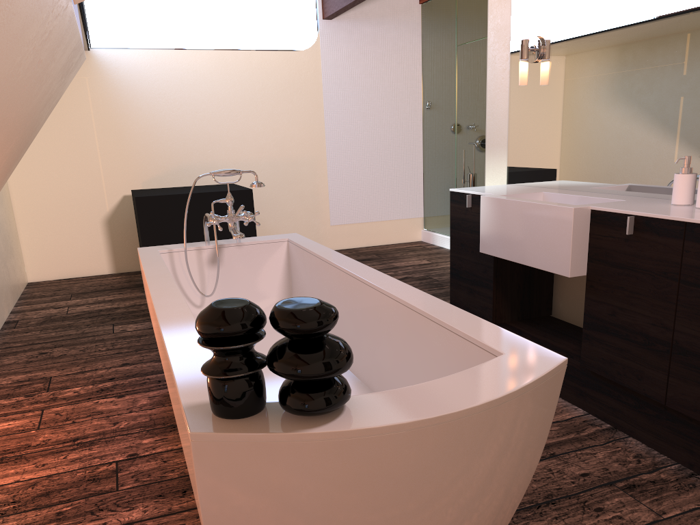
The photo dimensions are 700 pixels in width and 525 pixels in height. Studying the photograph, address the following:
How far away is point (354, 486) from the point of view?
1.10 m

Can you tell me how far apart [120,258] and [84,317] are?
1.49 m

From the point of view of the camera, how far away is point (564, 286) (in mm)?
3025

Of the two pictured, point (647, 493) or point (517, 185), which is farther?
point (517, 185)

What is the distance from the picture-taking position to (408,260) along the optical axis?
5.64m

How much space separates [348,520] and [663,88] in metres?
2.08

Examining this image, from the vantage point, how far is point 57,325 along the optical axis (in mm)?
3991

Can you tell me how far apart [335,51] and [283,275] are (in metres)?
3.58

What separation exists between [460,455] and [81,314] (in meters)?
3.74

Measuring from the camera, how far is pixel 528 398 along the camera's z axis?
3.96ft

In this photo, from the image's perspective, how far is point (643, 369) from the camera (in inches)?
84.2

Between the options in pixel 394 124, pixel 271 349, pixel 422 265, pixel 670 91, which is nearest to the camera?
pixel 271 349

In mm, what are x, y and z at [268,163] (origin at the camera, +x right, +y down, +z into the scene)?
(-780, -1190, 5829)

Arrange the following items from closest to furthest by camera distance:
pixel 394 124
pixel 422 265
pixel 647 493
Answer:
1. pixel 647 493
2. pixel 422 265
3. pixel 394 124

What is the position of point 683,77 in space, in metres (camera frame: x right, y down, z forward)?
(1.24, -0.77, 2.24)

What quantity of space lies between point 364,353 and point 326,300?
0.44 metres

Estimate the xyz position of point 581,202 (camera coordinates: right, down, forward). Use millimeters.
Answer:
(1000, -363, 2618)

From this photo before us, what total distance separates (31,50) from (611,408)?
231 cm

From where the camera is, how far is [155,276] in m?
2.27

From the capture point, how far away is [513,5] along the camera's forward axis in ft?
10.2

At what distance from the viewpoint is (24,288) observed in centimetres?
508

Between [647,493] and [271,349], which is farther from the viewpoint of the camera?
[647,493]

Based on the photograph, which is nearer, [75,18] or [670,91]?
[75,18]
